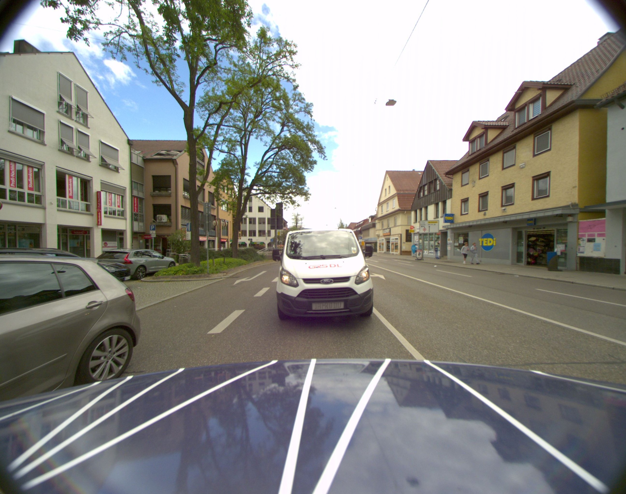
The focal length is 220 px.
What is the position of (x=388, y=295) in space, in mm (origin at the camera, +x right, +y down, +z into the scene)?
(2375, 1476, 7055)

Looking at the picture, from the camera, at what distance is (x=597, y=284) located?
8605mm

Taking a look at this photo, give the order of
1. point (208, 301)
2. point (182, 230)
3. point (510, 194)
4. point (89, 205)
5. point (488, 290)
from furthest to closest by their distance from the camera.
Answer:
point (182, 230) → point (89, 205) → point (510, 194) → point (488, 290) → point (208, 301)

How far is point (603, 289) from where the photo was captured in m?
7.85

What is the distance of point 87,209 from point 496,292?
2716 centimetres

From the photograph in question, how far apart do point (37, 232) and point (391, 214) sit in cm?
3959

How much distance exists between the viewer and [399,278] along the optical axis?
1043 cm

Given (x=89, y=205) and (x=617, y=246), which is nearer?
(x=617, y=246)

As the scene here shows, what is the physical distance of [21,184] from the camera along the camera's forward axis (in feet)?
48.7

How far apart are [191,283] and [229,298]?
4.29m

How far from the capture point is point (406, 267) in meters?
15.1

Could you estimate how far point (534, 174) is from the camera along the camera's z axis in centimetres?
1379

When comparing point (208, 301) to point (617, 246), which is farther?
point (617, 246)

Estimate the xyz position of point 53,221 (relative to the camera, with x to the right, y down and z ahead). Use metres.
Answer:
(-17.79, -1.93, 14.98)

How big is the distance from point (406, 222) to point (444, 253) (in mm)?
11568

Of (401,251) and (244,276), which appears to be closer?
(244,276)

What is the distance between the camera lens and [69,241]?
18366 mm

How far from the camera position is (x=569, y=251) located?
38.8 ft

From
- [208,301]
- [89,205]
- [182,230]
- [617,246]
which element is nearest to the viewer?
[208,301]

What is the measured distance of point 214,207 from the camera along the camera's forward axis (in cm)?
3339

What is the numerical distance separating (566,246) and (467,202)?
915 centimetres

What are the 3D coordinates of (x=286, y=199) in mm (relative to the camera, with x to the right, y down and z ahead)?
(-2670, -4755, 20922)

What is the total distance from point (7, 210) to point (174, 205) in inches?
493
